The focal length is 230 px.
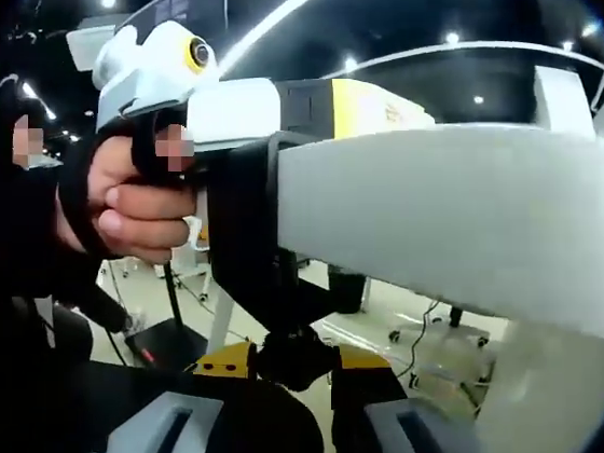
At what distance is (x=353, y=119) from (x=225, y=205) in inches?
2.08

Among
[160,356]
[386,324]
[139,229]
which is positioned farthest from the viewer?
[386,324]

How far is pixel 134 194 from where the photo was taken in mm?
86

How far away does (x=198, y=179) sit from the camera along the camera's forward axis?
0.113 m

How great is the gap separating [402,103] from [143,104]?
106 mm

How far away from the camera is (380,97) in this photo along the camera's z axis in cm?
7.3

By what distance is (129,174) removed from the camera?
0.083 meters

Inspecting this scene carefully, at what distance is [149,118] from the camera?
69 mm

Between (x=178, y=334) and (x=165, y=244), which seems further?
(x=178, y=334)

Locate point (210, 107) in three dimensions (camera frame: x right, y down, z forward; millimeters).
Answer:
(-30, -40, 63)

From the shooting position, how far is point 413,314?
1.276m

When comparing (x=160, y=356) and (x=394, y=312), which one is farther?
(x=394, y=312)

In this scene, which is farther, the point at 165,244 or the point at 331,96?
the point at 165,244

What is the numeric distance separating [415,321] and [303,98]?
1460 mm

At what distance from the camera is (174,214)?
105mm

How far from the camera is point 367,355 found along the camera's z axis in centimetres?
8.5

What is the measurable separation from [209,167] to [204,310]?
1.479m

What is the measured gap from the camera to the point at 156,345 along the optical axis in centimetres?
82.3

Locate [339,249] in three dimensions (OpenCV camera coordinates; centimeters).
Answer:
(0.6, 0.4, 3.9)

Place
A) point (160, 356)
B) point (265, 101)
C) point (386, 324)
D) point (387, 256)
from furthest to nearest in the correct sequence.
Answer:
1. point (386, 324)
2. point (160, 356)
3. point (265, 101)
4. point (387, 256)

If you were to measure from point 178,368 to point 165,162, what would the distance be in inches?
39.69

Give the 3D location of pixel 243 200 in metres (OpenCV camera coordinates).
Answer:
(-0.016, -0.007, 0.062)

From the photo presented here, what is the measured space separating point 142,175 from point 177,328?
122.5cm
